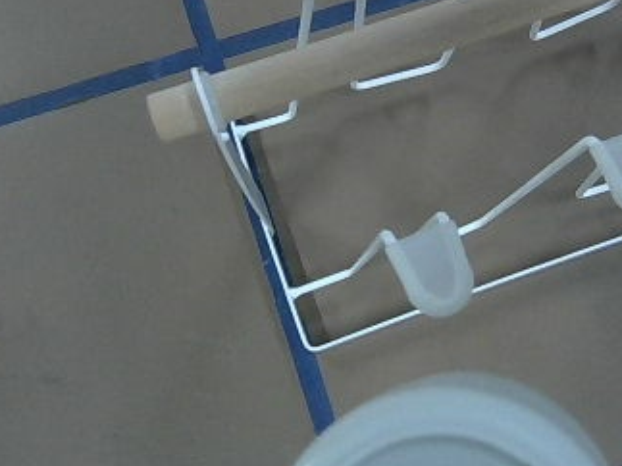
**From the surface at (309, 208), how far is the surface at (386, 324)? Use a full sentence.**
The actual distance between the surface at (309, 208) and the surface at (386, 324) is close to 6.3 cm.

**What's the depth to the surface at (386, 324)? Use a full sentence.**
In this image, the depth of the surface at (386, 324) is roughly 39.3 cm.

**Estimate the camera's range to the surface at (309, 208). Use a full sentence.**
The distance from the camera to the surface at (309, 208) is 40.8 cm.

